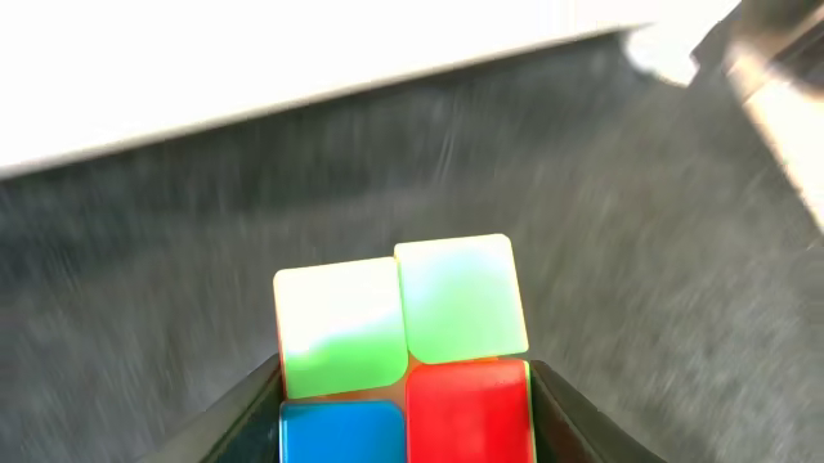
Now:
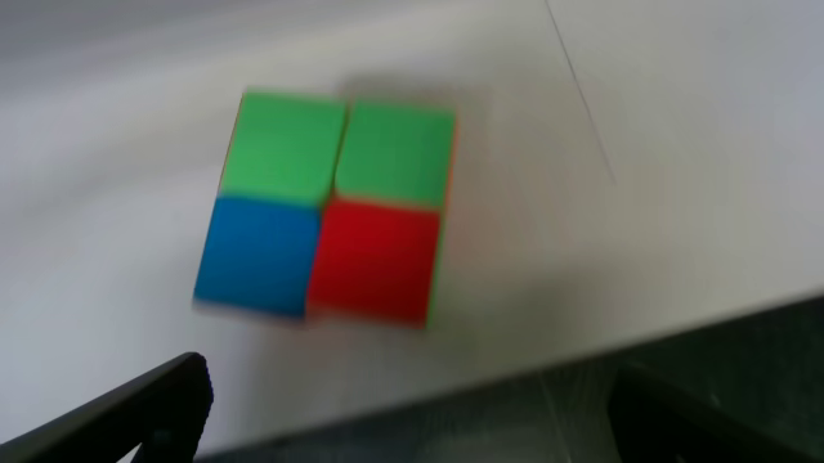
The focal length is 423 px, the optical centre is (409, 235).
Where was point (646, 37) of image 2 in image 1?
out of view
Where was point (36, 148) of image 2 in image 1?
out of view
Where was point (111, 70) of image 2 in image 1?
out of view
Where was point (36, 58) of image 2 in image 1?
out of view
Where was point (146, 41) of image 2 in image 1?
out of view
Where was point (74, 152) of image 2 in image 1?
out of view
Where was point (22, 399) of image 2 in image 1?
out of view
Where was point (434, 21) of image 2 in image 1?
out of view
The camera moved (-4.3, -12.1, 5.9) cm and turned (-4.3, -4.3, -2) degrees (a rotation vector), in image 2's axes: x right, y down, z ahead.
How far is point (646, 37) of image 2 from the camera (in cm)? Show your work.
Match in image 1: out of view, so can't triangulate
Depth by eye ≈ 18.1 cm
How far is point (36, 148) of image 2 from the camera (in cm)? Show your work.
Match in image 1: out of view, so can't triangulate
Depth by eye ≈ 16.5 cm
